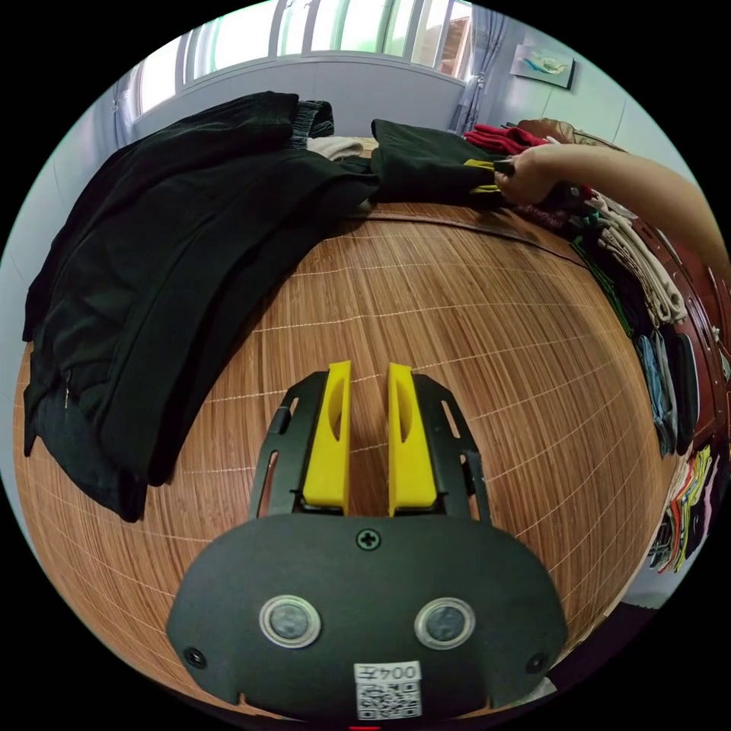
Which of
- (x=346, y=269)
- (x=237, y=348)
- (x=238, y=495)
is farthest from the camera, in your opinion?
(x=346, y=269)

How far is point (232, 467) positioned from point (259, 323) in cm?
12.0

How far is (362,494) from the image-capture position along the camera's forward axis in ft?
0.43

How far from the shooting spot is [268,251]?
0.18 meters

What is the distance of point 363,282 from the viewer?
20.5cm

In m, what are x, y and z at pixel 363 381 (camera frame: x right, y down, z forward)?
(-0.003, 0.006, 0.163)

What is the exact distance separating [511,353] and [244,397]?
249 mm

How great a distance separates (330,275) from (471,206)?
374mm

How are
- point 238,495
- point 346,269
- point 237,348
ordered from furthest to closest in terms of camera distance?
1. point 346,269
2. point 237,348
3. point 238,495

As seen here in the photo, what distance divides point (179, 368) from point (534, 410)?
308mm

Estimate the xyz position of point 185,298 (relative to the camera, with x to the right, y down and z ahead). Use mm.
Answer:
(-145, -59, 129)

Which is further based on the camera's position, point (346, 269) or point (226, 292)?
point (346, 269)

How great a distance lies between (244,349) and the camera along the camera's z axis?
16.2 cm

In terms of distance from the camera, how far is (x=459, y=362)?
18.1cm

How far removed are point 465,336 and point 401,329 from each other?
0.07 metres

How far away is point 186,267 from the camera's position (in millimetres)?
131

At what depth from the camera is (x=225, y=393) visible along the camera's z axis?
146mm

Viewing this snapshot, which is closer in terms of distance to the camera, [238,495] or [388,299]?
[238,495]

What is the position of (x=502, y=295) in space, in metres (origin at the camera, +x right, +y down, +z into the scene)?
(0.168, -0.097, 0.229)

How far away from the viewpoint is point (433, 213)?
0.29 meters

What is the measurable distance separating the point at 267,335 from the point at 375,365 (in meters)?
0.10

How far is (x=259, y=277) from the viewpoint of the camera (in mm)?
172

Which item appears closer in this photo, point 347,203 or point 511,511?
point 511,511
